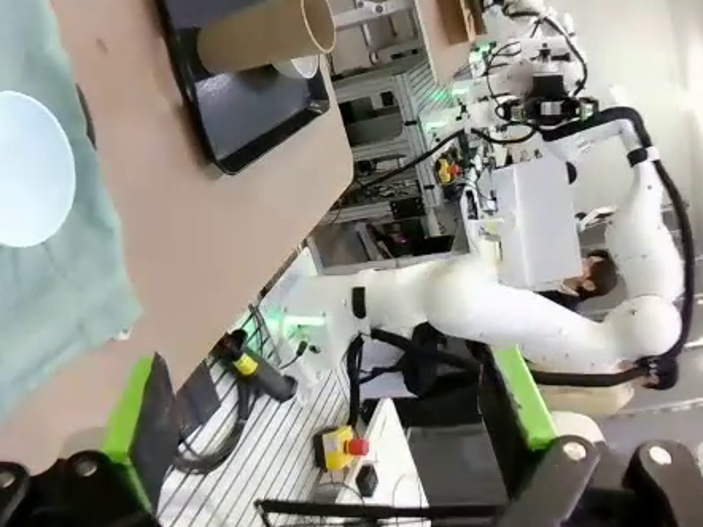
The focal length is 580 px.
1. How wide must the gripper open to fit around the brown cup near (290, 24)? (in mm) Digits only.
70
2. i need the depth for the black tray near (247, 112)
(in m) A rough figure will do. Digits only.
0.79
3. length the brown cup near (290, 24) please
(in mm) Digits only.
172
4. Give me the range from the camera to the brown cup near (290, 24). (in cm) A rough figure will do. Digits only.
63
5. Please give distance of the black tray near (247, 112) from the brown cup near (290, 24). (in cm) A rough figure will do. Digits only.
20
